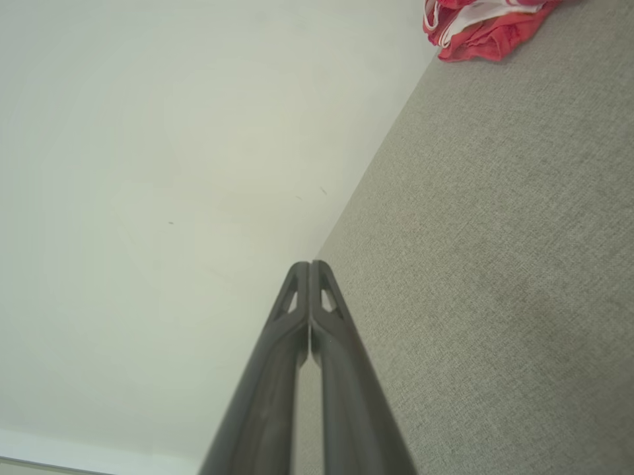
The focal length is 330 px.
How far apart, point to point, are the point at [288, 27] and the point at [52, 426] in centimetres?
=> 123.6 cm.
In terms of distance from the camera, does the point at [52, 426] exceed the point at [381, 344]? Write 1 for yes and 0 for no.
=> 1
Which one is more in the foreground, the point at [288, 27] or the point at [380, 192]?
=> The point at [380, 192].
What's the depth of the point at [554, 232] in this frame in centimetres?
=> 16.7 cm.
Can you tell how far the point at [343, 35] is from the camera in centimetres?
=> 50.3 cm.
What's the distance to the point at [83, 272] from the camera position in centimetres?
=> 68.3 cm.
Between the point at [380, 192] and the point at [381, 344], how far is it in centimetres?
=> 19.9 cm.
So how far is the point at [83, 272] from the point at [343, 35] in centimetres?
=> 68.3 cm.
